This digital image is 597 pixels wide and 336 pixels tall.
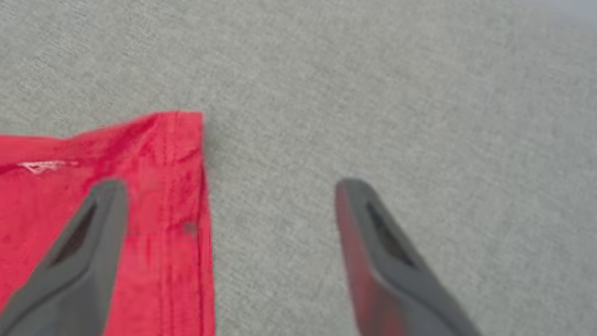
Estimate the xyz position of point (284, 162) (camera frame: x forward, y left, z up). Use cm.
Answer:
(26.8, 0.8, 0.4)

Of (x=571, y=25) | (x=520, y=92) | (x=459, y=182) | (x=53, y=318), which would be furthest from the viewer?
(x=571, y=25)

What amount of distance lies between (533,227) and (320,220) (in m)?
0.109

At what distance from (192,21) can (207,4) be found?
0.015 meters

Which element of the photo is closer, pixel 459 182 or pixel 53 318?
pixel 53 318

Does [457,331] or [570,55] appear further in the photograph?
[570,55]

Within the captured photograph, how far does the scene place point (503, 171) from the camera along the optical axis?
0.293 m

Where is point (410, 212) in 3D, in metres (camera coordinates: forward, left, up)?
(0.271, -0.054, -0.022)

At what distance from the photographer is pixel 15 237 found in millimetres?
224

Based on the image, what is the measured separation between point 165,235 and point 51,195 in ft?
0.186

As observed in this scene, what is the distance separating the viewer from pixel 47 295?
0.074m

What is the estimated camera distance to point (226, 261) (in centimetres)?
24.1

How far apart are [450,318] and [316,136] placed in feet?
0.670

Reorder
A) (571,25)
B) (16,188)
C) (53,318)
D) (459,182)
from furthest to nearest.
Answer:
(571,25)
(459,182)
(16,188)
(53,318)

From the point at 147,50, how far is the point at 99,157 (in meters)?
0.070

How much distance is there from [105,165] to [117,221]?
0.533 ft

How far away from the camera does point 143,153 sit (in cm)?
25.2

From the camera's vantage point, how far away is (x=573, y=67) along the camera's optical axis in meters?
0.343

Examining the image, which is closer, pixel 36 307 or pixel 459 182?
pixel 36 307

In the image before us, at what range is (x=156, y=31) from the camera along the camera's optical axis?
0.287 metres

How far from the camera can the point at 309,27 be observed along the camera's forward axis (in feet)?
1.016

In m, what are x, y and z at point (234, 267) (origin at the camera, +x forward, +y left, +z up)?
(0.241, 0.030, -0.045)

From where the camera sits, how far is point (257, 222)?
0.827 ft
